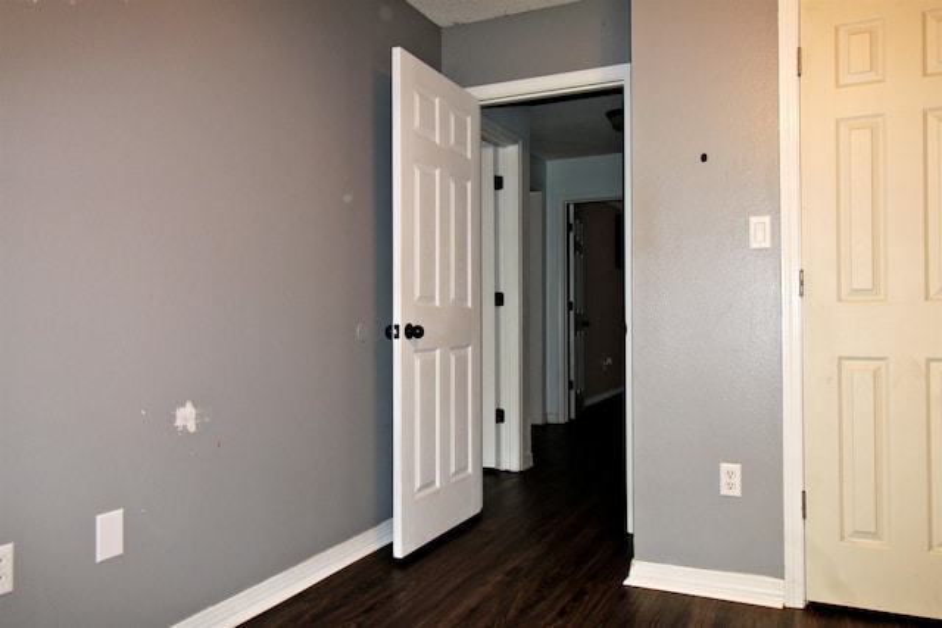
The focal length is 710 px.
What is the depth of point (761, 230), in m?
2.426
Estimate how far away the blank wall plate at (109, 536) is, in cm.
182.5
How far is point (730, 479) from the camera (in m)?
2.453
